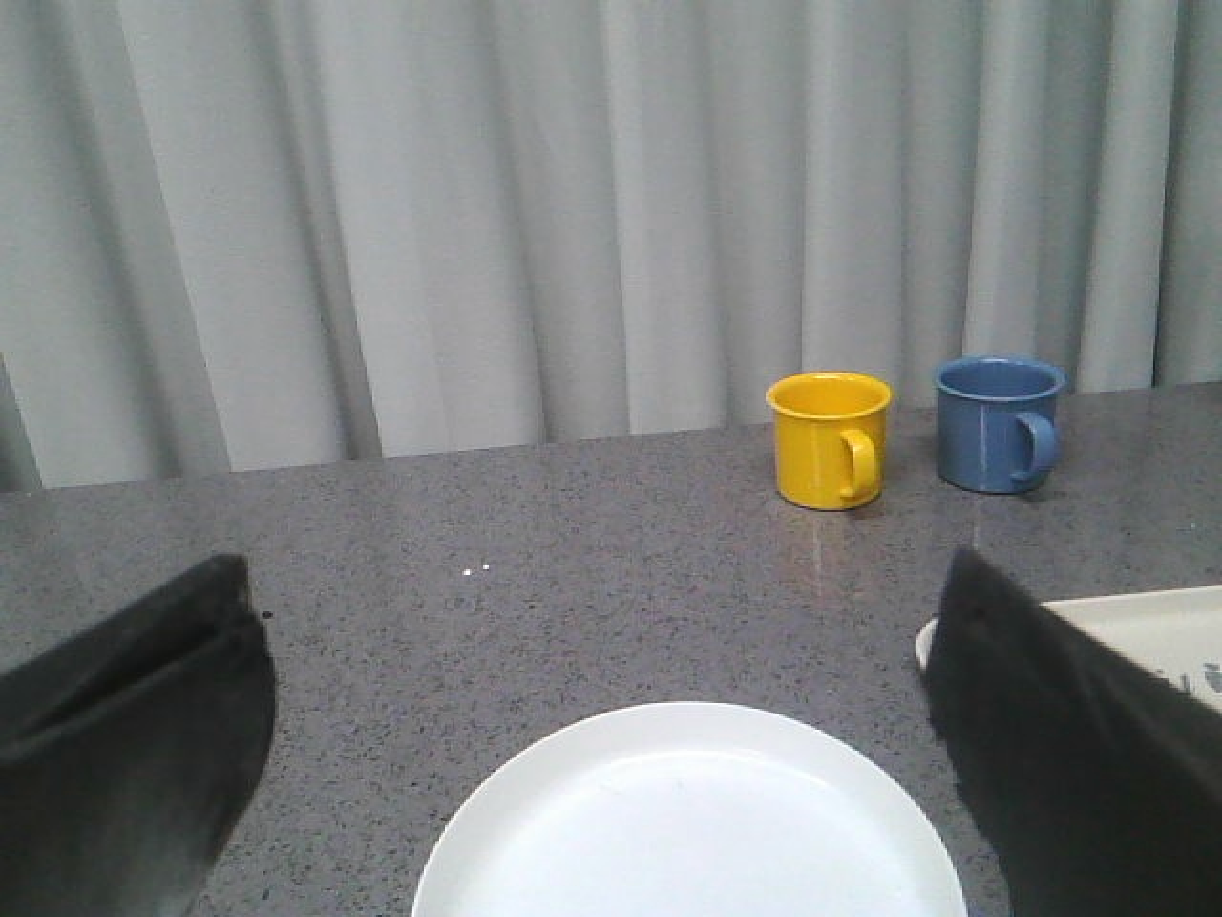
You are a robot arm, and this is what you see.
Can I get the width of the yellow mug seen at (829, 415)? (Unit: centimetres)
6.7 centimeters

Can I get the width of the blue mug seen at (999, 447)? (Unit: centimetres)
6.9 centimeters

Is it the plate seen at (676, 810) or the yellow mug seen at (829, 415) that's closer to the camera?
the plate

